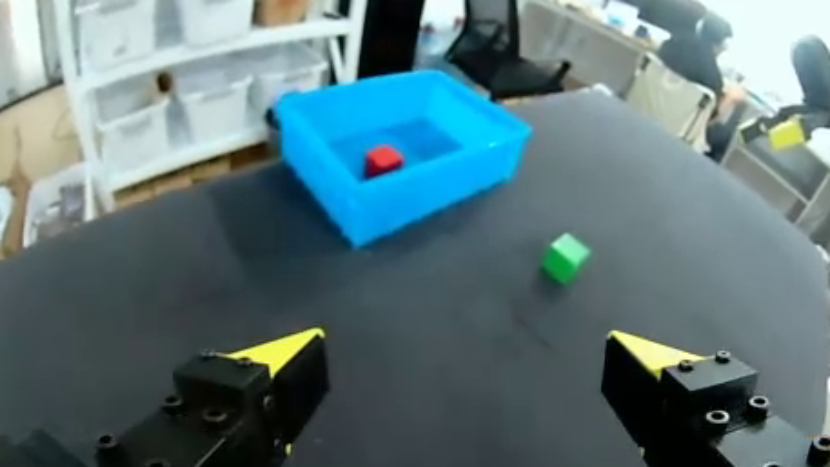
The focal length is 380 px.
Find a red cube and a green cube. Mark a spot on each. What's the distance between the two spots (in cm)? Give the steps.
Red cube: at (382, 160), depth: about 37.8 cm
Green cube: at (567, 255), depth: about 34.0 cm
Gap in the image plane: about 19.8 cm
Depth gap = 37.8 - 34.0 = 3.8 cm
Distance = sqrt(gap in the image plane^2 + depth gap^2) = sqrt(19.8^2 + 3.8^2) = 20.2 cm
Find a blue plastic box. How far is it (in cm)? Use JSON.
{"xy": [482, 158], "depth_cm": 38.6}
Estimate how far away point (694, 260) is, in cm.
43.1
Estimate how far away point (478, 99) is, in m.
0.45
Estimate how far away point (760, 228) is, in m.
0.56
